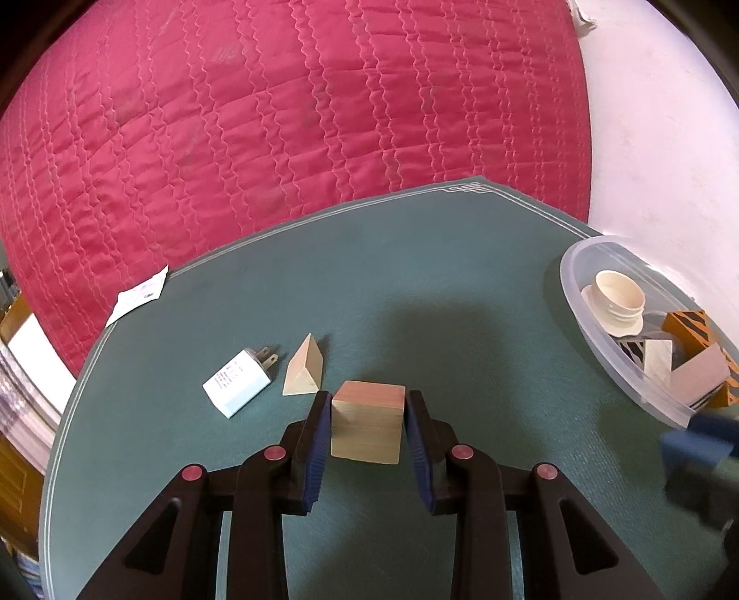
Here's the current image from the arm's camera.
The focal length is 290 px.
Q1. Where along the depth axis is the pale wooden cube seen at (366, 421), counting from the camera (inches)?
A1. Roughly 4.4 in.

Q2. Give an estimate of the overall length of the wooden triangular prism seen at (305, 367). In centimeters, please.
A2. Looks like 4.1 cm.

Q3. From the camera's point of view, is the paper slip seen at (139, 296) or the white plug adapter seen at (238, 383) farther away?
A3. I'd go with the paper slip.

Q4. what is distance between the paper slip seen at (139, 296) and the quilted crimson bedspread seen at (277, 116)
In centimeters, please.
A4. Estimated: 39.7 cm.

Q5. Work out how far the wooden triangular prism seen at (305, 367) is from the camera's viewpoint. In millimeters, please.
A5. I'd estimate 171 mm.

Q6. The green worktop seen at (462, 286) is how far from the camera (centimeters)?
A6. Close to 23.8 cm.

